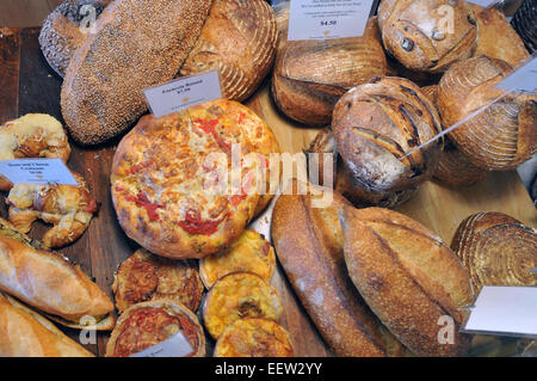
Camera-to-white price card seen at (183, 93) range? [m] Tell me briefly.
It's about 0.768 m away.
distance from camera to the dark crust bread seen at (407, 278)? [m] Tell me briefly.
Somewhere near 0.707 m.
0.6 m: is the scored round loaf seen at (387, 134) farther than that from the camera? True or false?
True
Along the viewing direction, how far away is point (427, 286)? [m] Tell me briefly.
Roughly 0.711 m from the viewpoint.
